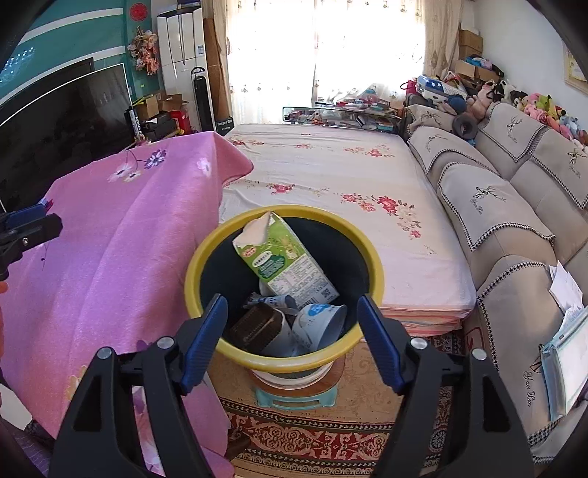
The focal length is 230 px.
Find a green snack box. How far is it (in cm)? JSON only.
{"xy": [287, 257], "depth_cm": 31.9}
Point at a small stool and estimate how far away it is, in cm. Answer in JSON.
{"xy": [294, 395], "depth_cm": 41.2}
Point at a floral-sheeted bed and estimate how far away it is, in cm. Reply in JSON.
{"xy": [330, 176], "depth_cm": 131.6}
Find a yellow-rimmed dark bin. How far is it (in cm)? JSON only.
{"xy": [279, 212], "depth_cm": 32.6}
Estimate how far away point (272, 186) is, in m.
1.244
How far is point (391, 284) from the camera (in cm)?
75.9
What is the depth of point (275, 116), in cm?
246.1
